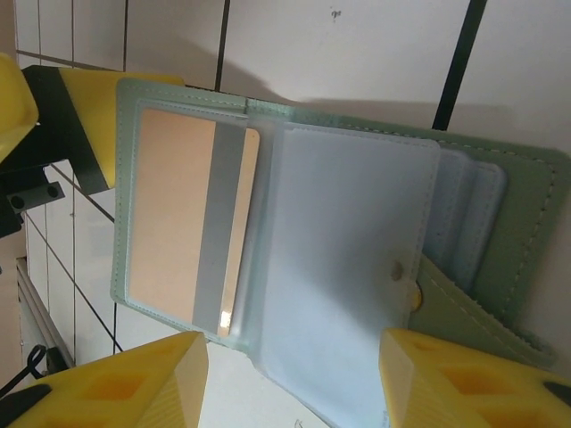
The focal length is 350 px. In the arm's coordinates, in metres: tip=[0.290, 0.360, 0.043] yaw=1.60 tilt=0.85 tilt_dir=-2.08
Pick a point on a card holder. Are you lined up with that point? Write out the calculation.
Card holder: pixel (339, 268)
Spot straight below the gripper: (341, 325)
Offset right in the image: about -0.001 m
Offset up in the image: about 0.017 m
Image right, in the arm's axes = (cos(yaw), sin(yaw)) = (cos(1.60), sin(1.60)) = (-0.029, 1.000)
Image up, in the arm's axes = (-sin(yaw), cos(yaw)) = (-1.000, -0.029)
Move = offset right * image right + offset up * image up = -0.001 * (-0.029, 1.000) + 0.017 * (-1.000, -0.029) = (-0.017, -0.001) m
Target = tip + move = (0.290, 0.360) + (-0.017, -0.001) = (0.273, 0.359) m
Length of the move = sqrt((-0.017)^2 + (-0.001)^2) = 0.017 m
Lined up (within 0.02 m)? 0.017 < 0.02, so yes
